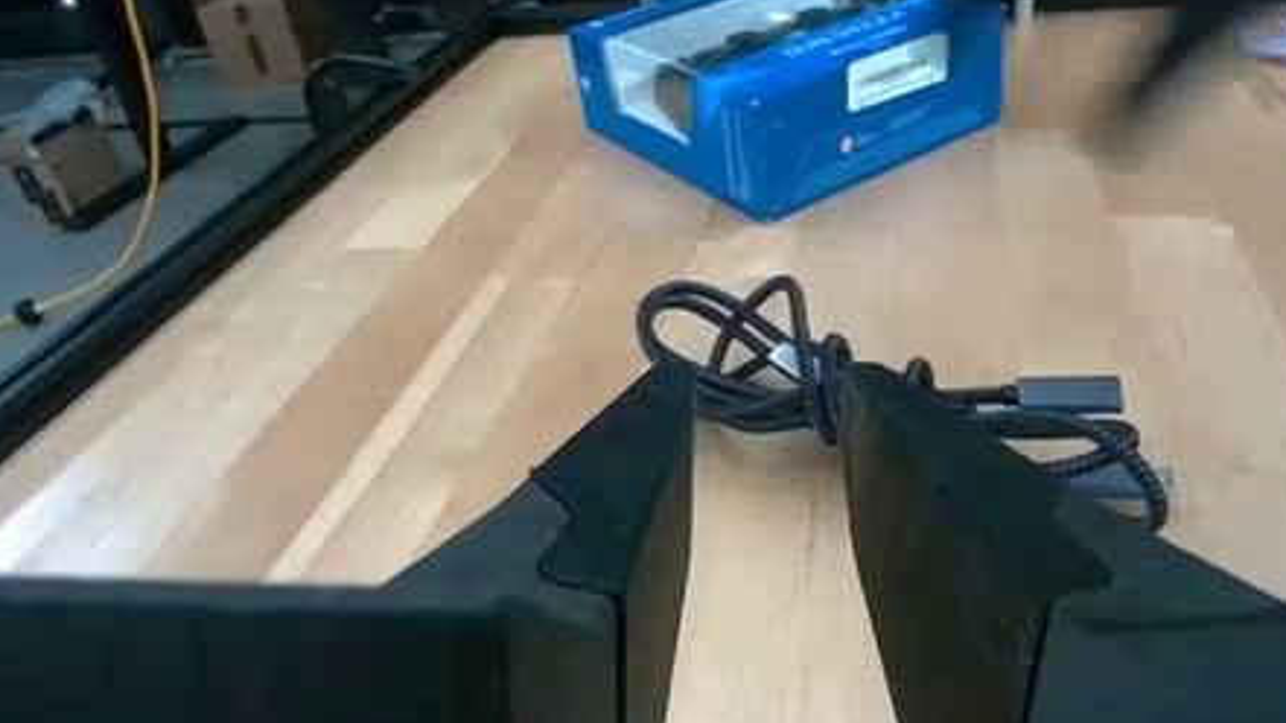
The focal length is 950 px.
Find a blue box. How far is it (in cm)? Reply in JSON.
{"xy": [794, 74], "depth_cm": 45.0}
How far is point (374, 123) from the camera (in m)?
0.63
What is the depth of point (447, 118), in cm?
64.6
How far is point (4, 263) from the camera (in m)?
2.64
